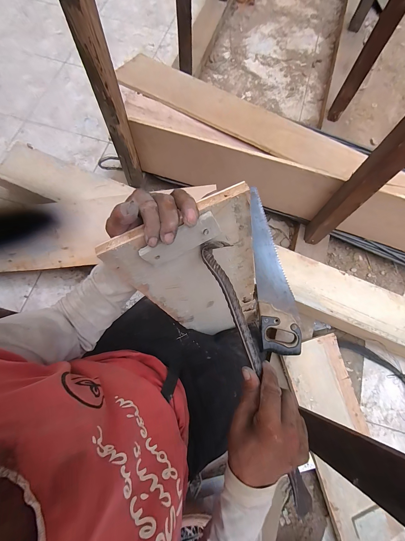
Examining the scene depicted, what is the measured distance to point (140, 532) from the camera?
0.637 ft

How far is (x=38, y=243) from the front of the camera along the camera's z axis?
0.72 m

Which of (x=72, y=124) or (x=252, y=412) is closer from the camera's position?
(x=252, y=412)

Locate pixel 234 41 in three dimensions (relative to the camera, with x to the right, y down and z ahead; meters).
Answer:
(0.170, -1.204, 1.293)

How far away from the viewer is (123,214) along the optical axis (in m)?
0.25

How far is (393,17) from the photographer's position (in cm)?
76.4

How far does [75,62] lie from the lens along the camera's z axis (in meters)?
1.16

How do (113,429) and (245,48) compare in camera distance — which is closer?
(113,429)

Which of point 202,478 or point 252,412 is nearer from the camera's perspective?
point 252,412

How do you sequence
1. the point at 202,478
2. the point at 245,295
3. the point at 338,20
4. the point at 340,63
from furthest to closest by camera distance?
the point at 338,20, the point at 340,63, the point at 202,478, the point at 245,295

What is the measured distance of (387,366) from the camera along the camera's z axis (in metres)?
0.76

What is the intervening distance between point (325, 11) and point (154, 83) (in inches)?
50.77

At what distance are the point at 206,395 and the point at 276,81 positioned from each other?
1.46m

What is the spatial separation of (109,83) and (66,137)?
636 millimetres

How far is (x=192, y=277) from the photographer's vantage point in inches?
15.56

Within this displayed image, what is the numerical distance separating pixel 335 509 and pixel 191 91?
4.591 ft

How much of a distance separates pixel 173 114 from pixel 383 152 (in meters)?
0.66

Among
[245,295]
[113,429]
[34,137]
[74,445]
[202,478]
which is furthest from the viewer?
[34,137]

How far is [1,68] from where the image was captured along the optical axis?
113.1 centimetres

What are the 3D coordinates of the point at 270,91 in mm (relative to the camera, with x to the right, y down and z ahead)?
(336, -874, 1186)

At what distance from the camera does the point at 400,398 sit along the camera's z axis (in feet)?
2.38

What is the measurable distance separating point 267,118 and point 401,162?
0.53m

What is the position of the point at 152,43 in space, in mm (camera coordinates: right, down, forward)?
(-252, -1141, 1234)
